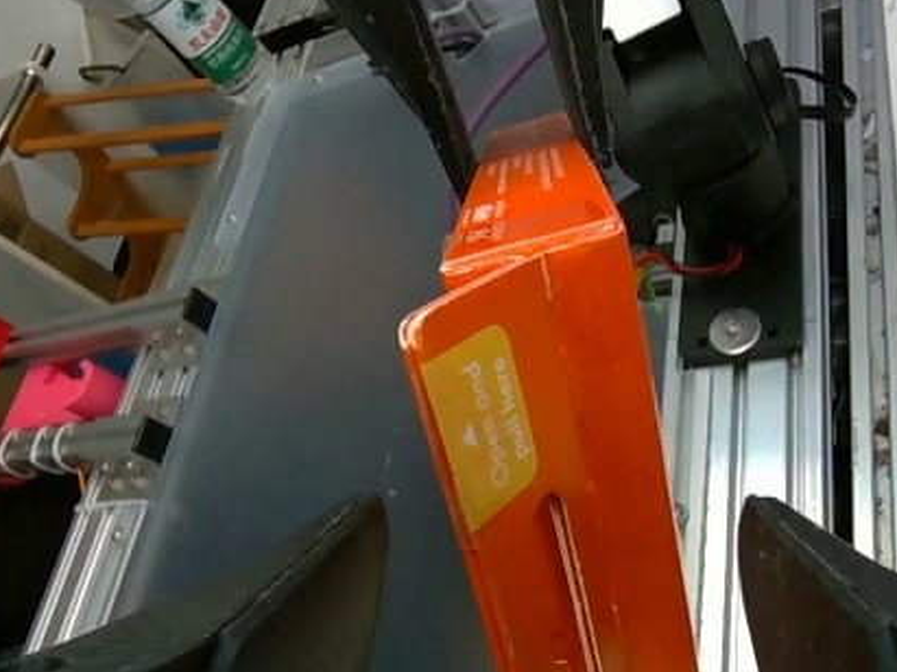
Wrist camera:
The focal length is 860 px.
Prompt: Find the left/right offset of the orange razor box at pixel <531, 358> relative to the tips of the gripper. [millimeters] Positive means left.
Response: 1

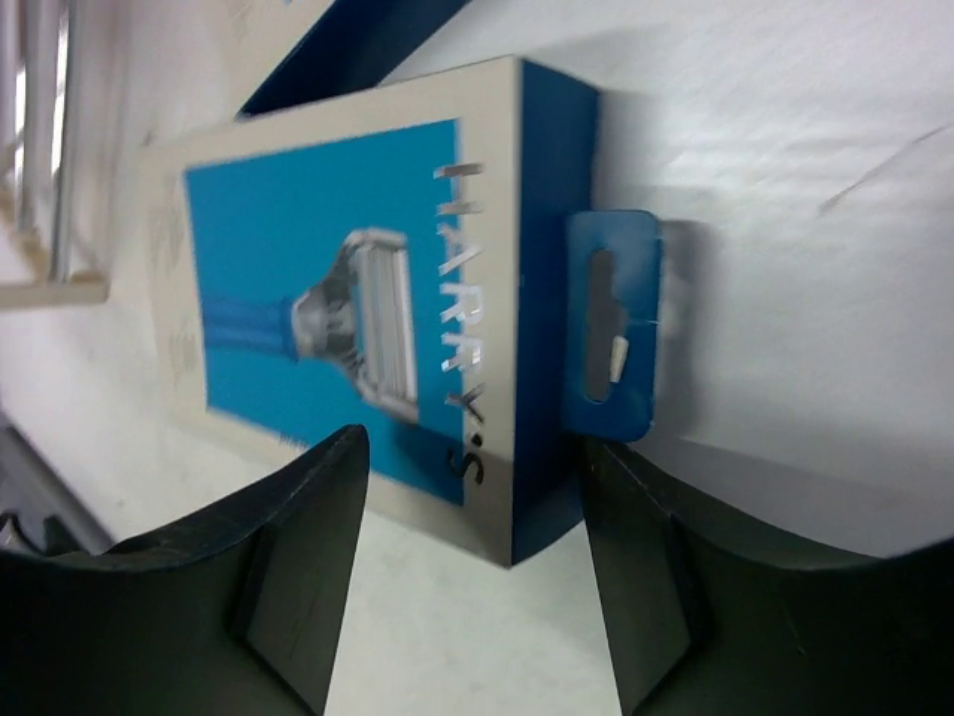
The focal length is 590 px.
Prompt: Find the left/right offset of the box at pixel <359, 252> relative to the tips of the gripper. [millimeters] Use signs: + is left.
Response: 26

